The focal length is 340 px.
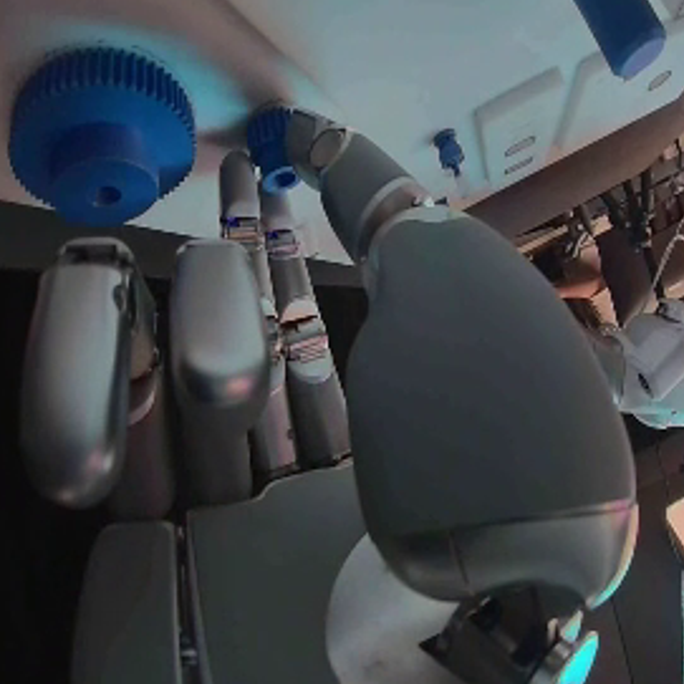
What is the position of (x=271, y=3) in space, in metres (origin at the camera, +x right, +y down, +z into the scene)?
(-0.018, -0.062, 0.062)

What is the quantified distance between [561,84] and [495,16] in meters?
0.08

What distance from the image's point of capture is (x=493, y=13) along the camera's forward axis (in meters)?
0.08

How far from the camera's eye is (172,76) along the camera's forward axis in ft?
0.27

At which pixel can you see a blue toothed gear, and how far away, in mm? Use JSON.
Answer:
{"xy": [99, 132], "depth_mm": 72}

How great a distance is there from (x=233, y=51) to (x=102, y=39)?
38 millimetres

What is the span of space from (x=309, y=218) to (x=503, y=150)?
0.432 feet

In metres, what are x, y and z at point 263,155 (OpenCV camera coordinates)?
(-0.029, -0.053, 0.112)

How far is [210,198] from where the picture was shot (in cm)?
15.0

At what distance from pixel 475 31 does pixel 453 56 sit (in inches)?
0.57

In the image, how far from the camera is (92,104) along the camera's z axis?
6.6cm

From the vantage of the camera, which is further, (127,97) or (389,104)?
(389,104)

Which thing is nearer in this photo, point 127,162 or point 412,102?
point 127,162

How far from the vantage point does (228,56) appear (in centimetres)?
8.3

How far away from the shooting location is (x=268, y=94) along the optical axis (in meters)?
0.10

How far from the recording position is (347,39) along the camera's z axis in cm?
8.2

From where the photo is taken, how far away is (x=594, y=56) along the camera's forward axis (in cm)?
12.1

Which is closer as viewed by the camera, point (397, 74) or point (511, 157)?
point (397, 74)
